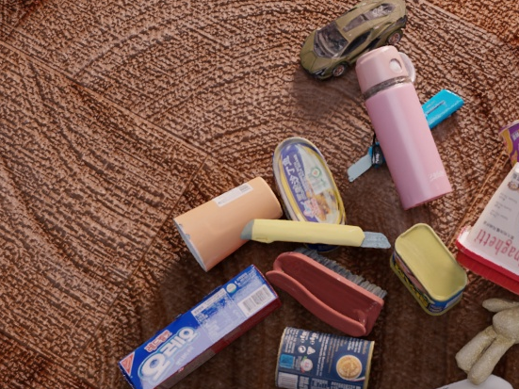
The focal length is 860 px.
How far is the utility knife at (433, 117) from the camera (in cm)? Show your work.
Edge pixels: (347, 174), (457, 94)
True size parallel to the image plane ≈ 17.7 cm
Apparent size = √((457 − 347)² + (174 − 94)²) = 136 px
Depth = focal length × true size / apparent size = 860 × 17.7 / 136 = 111.9 cm
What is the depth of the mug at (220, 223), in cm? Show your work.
Edge pixels: (187, 246), (274, 194)
True size parallel to the image plane ≈ 12.8 cm
Apparent size = √((274 − 187)² + (246 − 194)²) = 101 px
Depth = focal length × true size / apparent size = 860 × 12.8 / 101 = 109.0 cm
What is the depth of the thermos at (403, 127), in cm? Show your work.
Edge pixels: (377, 48), (425, 202)
True size parallel to the image plane ≈ 20.4 cm
Apparent size = √((425 − 377)² + (202 − 48)²) = 161 px
Depth = focal length × true size / apparent size = 860 × 20.4 / 161 = 109.0 cm
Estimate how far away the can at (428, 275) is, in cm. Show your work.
Edge pixels: (400, 234), (455, 305)
True size parallel to the image plane ≈ 11.0 cm
Apparent size = √((455 − 400)² + (305 − 234)²) = 90 px
Depth = focal length × true size / apparent size = 860 × 11.0 / 90 = 105.1 cm
